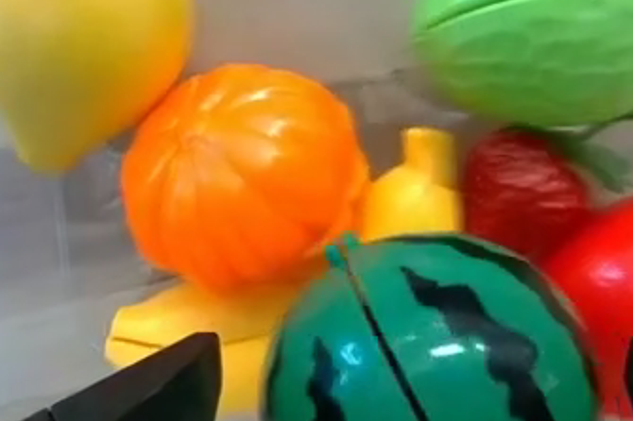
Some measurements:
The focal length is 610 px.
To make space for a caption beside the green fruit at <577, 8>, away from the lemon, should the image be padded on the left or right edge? Right
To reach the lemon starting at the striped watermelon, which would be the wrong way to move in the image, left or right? Right
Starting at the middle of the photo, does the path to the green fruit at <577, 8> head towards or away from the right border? Towards
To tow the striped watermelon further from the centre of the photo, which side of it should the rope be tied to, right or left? Right
